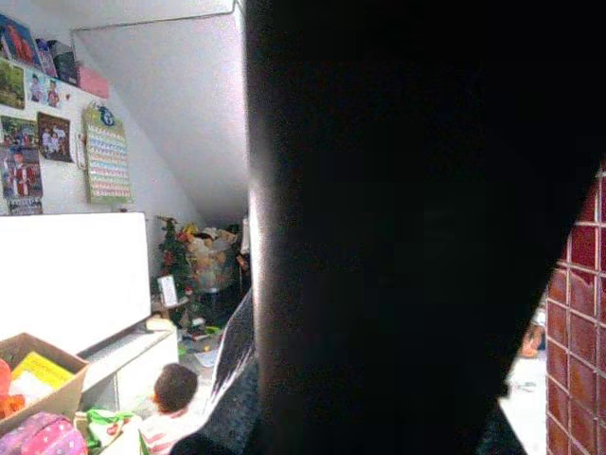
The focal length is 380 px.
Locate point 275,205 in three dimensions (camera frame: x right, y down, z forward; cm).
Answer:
(-0.5, -0.3, 6.4)

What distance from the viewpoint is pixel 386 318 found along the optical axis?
6.5cm

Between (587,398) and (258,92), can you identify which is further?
(587,398)

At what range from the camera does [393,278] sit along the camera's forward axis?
6.3 centimetres

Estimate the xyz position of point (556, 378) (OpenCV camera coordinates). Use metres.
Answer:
(0.322, 0.199, 0.486)

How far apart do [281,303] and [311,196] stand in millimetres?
22

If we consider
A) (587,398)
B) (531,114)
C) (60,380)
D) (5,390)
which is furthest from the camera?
(60,380)

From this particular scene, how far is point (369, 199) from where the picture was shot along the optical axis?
59mm

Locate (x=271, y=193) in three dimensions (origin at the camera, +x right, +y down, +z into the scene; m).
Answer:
(-0.005, -0.005, 0.064)

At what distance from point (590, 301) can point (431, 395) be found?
1.489 feet

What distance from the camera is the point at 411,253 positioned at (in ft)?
0.199

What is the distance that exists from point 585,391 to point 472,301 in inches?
19.65

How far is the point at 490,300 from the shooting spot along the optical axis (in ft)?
0.205

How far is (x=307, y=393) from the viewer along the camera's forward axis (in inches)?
2.94

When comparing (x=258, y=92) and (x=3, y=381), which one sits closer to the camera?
(x=258, y=92)

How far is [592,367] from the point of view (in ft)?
1.373

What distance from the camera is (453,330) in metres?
0.065

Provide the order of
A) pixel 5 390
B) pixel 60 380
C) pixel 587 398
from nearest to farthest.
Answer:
pixel 587 398 < pixel 5 390 < pixel 60 380

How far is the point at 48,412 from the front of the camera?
929 mm

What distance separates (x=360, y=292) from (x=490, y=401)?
34mm

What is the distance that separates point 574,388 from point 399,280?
52.6cm

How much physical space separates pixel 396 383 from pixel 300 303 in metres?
0.023

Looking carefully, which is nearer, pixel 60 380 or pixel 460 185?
pixel 460 185
